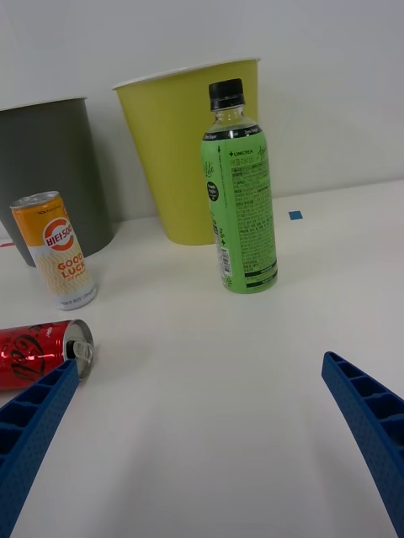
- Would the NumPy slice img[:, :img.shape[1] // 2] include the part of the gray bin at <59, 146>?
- Yes
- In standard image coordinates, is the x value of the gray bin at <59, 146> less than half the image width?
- Yes
